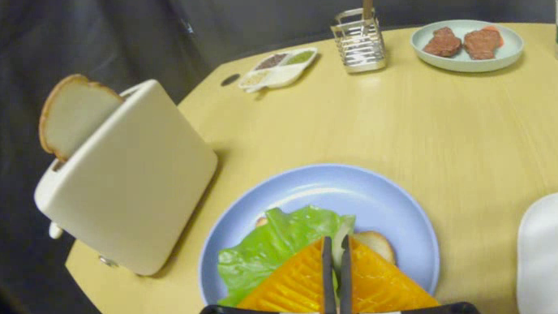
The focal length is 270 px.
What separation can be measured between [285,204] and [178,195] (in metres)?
0.140

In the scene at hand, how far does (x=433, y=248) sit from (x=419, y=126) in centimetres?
18.6

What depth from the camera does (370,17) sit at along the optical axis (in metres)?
0.348

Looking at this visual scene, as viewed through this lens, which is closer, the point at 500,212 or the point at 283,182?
the point at 500,212

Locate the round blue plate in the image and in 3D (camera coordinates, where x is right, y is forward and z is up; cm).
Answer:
(383, 198), at (8.9, 21.6, -4.3)

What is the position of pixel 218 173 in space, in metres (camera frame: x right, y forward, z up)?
(-0.090, 0.386, -0.028)

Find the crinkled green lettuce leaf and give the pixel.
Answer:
(272, 243)

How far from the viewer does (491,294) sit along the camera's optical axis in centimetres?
12.6

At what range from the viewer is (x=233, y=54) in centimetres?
87.6

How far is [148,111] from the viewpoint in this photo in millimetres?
278

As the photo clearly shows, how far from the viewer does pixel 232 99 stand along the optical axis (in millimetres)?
563

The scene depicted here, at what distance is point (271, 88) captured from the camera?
52.1cm

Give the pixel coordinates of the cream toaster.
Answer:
[135, 182]

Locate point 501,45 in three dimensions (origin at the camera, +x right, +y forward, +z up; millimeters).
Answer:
(370, 297, 221)

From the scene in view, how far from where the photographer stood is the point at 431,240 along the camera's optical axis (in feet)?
0.523

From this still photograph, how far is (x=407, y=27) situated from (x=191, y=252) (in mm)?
764

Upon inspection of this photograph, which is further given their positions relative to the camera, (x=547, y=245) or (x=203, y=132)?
(x=203, y=132)

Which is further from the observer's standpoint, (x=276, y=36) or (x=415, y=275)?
(x=276, y=36)

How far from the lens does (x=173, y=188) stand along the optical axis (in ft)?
1.013

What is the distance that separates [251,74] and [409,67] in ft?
1.140
